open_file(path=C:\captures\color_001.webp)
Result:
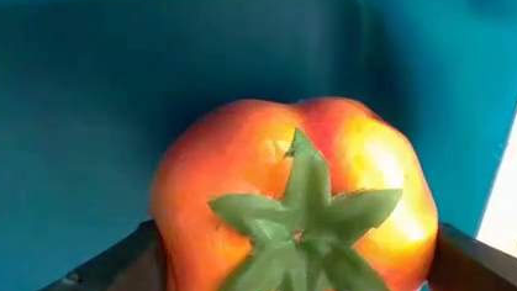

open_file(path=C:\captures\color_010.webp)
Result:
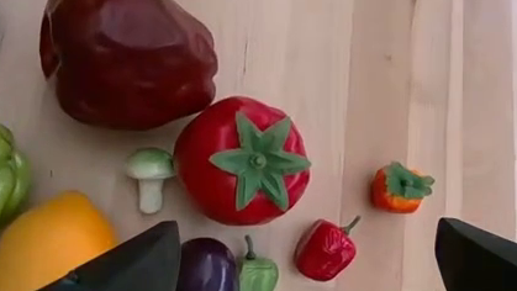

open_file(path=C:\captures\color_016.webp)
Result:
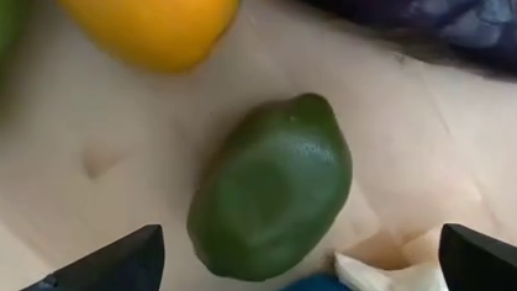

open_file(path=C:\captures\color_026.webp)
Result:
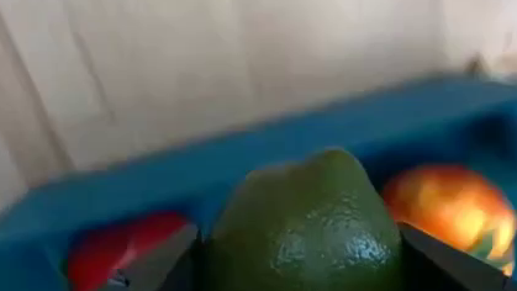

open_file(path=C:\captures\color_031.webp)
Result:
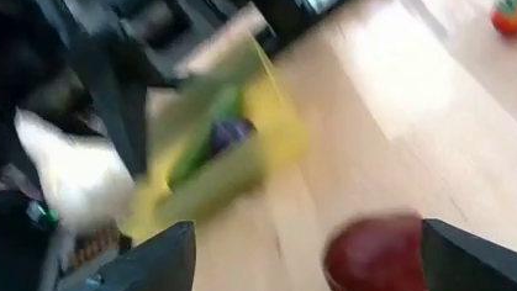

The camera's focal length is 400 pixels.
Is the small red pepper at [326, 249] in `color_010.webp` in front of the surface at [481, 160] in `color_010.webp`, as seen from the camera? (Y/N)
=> Y.
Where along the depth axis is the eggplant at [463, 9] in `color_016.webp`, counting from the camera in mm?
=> 129
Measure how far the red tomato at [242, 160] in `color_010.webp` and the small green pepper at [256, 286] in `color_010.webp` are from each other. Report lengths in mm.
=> 75
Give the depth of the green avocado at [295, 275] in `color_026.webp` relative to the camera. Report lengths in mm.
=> 78
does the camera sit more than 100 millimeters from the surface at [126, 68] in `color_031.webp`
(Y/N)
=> Y.
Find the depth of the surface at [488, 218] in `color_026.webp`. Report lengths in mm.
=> 175
